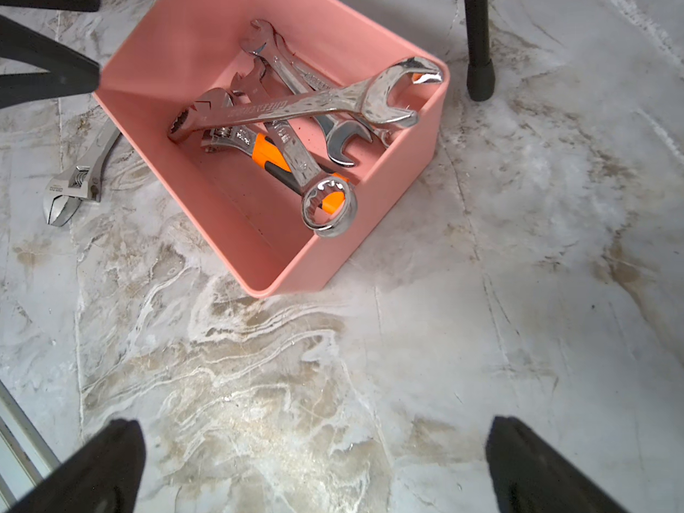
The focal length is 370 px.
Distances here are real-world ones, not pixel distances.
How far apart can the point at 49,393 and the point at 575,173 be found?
0.459 m

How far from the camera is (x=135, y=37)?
0.859ft

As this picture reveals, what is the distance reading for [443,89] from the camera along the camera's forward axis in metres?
0.187

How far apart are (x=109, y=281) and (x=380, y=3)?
1.119 feet

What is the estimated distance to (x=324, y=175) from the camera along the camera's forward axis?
254 millimetres

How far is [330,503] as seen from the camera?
247 millimetres

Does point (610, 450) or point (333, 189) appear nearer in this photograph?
point (333, 189)

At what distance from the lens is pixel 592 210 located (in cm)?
23.7

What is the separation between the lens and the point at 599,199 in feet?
0.776

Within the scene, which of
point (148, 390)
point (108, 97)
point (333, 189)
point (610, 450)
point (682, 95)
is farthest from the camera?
point (148, 390)

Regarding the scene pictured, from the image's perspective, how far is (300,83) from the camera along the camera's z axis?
30.1 cm

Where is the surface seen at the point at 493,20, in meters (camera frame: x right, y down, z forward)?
(0.115, -0.169, 0.277)

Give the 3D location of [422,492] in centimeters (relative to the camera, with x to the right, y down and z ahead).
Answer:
(4.7, 13.0, 23.4)

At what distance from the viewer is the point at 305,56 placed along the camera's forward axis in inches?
12.24

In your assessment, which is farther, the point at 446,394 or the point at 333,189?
the point at 446,394

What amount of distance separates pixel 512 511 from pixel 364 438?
0.542 feet

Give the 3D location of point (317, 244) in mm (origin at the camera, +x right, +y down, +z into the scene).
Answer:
(-14, -7, 199)

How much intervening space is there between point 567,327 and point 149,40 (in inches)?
13.72

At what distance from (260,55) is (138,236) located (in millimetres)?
193

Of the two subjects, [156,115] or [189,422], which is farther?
[156,115]

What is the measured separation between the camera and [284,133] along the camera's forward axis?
25.7 cm

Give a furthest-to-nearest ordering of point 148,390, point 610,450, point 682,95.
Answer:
point 148,390, point 682,95, point 610,450

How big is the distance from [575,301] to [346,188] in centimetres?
15.4
